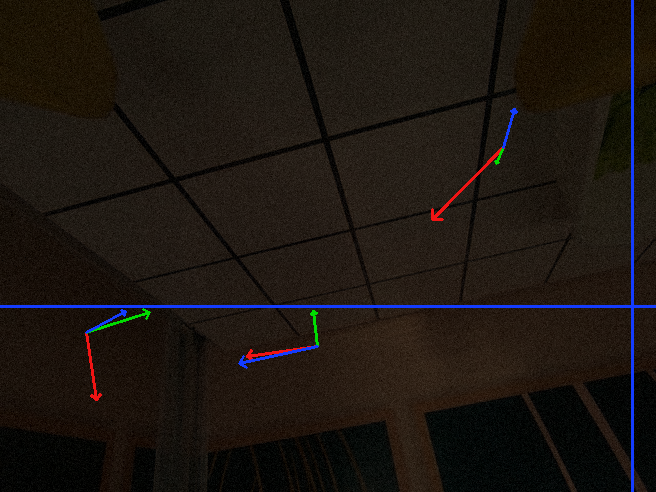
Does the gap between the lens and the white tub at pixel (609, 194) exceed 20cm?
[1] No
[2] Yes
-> [2] Yes
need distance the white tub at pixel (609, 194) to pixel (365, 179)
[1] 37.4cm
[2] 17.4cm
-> [2] 17.4cm
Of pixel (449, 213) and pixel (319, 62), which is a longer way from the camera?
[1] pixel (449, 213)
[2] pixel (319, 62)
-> [1] pixel (449, 213)
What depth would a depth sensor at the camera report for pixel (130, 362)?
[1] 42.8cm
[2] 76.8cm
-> [1] 42.8cm
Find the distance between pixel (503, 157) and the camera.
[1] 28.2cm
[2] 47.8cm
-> [1] 28.2cm
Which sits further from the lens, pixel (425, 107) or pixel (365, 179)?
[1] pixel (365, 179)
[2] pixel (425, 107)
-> [1] pixel (365, 179)
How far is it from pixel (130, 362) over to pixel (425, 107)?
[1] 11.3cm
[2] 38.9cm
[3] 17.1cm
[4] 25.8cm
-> [2] 38.9cm
